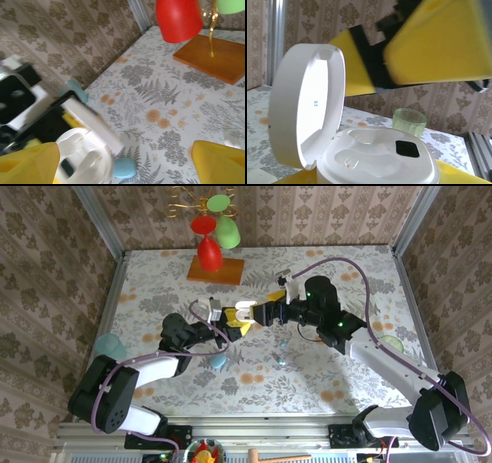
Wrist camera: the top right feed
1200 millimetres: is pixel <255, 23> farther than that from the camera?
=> No.
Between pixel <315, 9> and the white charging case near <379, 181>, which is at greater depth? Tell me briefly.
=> Pixel <315, 9>.
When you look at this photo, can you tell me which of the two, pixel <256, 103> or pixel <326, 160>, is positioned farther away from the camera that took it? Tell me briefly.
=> That would be pixel <256, 103>.
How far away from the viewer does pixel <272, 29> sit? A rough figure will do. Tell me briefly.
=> Close to 775 millimetres.
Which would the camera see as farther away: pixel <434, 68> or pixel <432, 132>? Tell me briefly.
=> Pixel <432, 132> is further.
